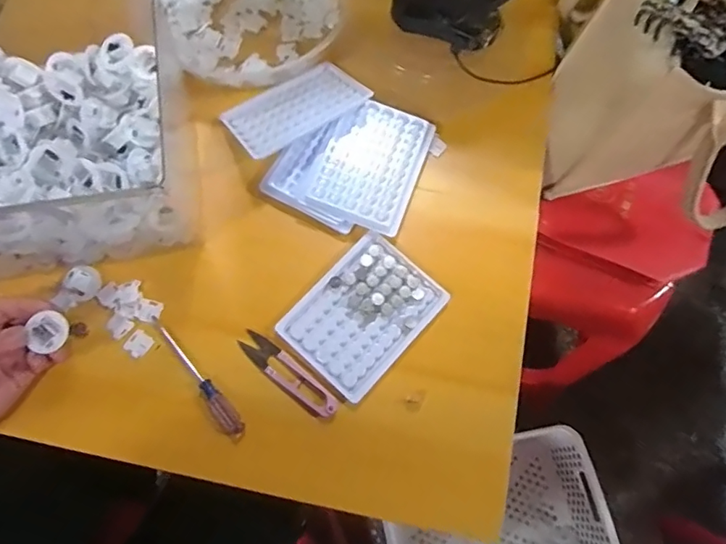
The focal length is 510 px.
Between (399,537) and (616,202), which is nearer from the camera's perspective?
(616,202)

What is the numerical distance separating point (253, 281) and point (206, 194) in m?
0.10

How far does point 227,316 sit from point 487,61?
1.215 ft

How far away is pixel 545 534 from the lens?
31.26 inches

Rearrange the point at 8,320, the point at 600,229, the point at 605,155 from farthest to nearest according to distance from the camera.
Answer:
the point at 600,229 > the point at 605,155 > the point at 8,320

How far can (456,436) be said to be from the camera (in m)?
0.42

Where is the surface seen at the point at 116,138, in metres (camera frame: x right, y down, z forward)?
(-0.223, -0.121, 0.459)

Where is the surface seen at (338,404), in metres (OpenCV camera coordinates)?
(-0.021, 0.113, 0.430)

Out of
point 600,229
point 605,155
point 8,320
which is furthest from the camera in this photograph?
point 600,229

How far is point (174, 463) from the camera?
413 millimetres

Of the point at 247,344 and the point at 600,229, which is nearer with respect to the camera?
the point at 247,344

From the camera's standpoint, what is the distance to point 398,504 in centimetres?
40.9

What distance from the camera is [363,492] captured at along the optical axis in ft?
1.35

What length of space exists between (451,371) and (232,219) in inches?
9.67

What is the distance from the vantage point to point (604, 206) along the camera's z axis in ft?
1.90

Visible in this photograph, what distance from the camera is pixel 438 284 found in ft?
1.53

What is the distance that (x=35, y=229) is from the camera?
0.41m

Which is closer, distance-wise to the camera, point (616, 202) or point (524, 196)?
point (524, 196)

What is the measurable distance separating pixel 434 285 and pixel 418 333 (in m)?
0.05

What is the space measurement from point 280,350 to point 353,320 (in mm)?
69

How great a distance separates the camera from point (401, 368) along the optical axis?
439mm

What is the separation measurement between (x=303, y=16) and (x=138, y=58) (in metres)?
0.20

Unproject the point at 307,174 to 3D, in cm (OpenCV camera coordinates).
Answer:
(-5.2, -9.1, 47.8)
